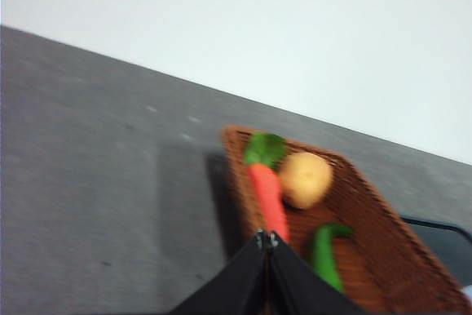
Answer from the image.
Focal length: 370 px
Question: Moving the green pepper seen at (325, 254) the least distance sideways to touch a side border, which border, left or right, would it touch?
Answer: right

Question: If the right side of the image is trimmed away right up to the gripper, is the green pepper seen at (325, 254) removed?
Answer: yes

